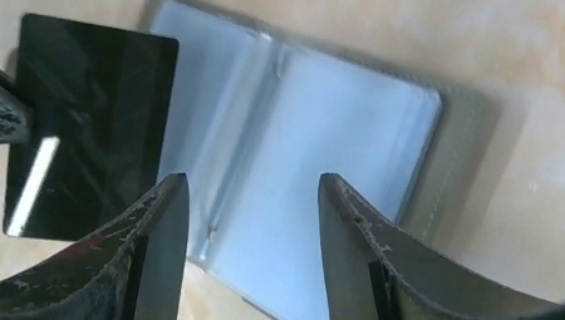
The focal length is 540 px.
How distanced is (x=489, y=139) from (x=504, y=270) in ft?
0.14

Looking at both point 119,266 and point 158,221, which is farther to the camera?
point 158,221

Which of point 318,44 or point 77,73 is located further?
point 318,44

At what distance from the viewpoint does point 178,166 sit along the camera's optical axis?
225 millimetres

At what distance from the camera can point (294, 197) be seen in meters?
0.20

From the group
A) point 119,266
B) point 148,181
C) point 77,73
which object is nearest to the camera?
point 119,266

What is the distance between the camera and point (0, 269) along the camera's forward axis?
0.917 ft

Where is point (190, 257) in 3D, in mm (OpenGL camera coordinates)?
(-38, -40, -226)

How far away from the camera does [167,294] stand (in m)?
0.12

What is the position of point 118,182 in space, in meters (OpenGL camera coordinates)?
(-0.062, -0.008, -0.204)

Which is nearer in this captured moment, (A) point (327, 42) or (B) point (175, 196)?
(B) point (175, 196)

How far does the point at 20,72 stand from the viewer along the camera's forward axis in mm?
179

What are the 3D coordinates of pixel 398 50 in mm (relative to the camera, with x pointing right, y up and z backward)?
(43, 41, -203)

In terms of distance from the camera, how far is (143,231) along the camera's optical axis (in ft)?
0.33

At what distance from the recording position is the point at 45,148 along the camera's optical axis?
0.19 meters

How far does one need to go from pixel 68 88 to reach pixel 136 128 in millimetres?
27

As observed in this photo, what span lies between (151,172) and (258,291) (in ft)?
0.20

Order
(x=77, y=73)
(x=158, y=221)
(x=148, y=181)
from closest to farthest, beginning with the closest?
1. (x=158, y=221)
2. (x=77, y=73)
3. (x=148, y=181)

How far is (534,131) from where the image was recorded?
18.3 cm

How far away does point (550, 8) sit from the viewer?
7.18 inches

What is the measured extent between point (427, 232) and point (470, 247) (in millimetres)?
15

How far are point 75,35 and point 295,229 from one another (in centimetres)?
10.2

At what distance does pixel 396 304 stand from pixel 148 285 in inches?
1.75
